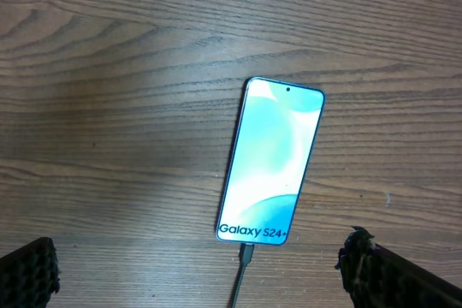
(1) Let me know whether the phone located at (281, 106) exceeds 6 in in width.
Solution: nope
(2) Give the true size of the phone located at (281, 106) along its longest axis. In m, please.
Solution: around 0.156 m
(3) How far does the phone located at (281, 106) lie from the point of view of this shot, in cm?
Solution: It's 24.7 cm away.
